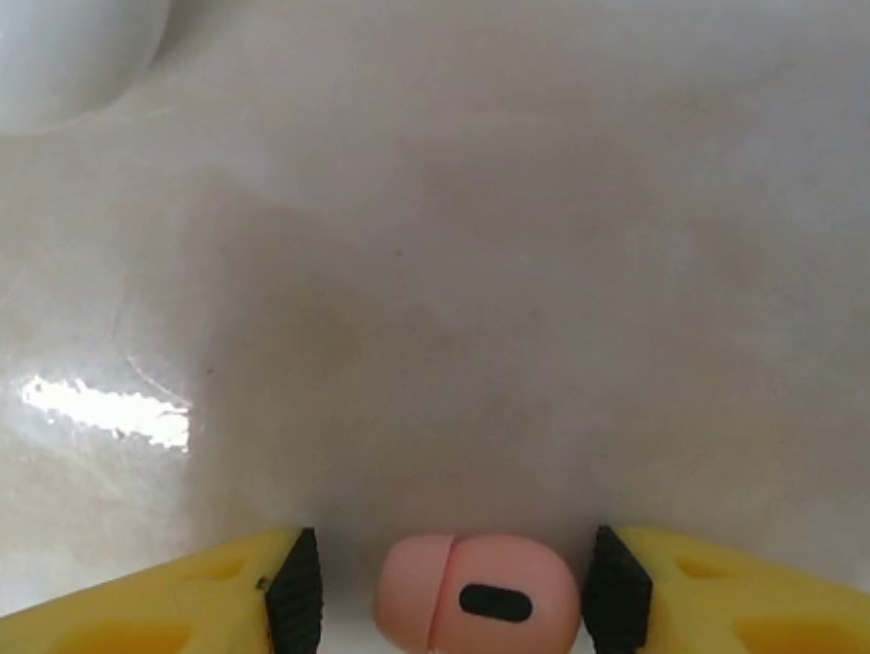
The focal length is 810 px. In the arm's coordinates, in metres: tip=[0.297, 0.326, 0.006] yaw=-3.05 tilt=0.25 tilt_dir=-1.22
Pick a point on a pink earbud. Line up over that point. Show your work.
Pink earbud: at (489, 601)
Going straight down, the gripper lands at: (465, 565)
Error right in the picture ~ 0.003 m
Error up in the picture ~ 0.003 m
Picture right, in the arm's axes = (cos(yaw), sin(yaw)) = (cos(-3.05), sin(-3.05)) = (-0.996, -0.091)
Picture up, in the arm's axes = (-sin(yaw), cos(yaw)) = (0.091, -0.996)
Move = error right * picture right + error up * picture up = 0.003 * (-0.996, -0.091) + 0.003 * (0.091, -0.996) = (-0.003, -0.003) m
Goal = tip + move = (0.297, 0.326) + (-0.003, -0.003) = (0.294, 0.323) m
Distance to move = sqrt((-0.003)**2 + (-0.003)**2) = 0.004 m
Lined up to begin with (within 0.02 m)? 0.004 < 0.02, so yes
